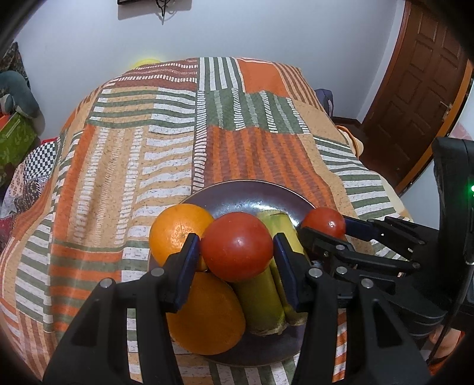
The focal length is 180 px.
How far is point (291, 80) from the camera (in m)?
0.42
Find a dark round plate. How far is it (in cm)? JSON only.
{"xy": [251, 197], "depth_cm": 20.0}
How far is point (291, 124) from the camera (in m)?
0.33
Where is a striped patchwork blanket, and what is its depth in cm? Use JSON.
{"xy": [163, 131], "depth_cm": 26.2}
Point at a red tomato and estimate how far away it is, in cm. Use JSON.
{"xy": [236, 243], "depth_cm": 10.2}
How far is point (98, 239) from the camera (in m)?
0.17
